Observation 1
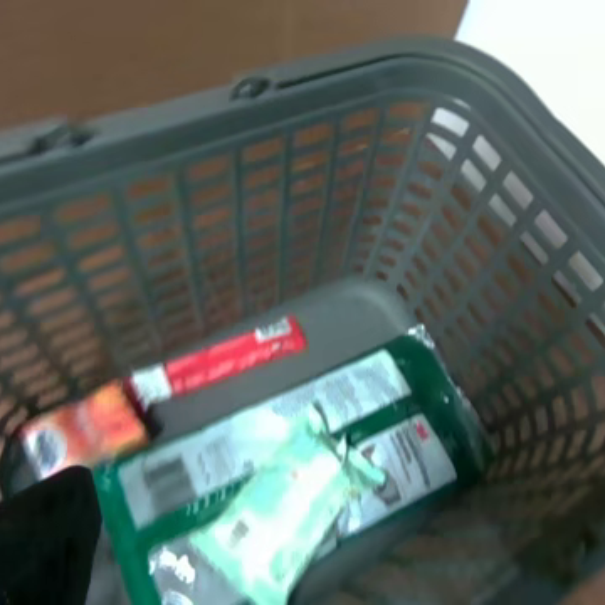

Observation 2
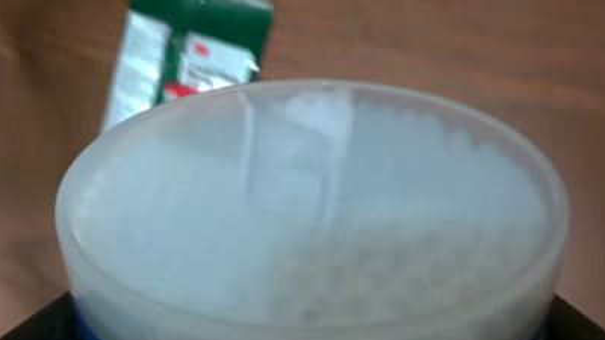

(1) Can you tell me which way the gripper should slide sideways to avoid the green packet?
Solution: right
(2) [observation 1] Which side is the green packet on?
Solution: right
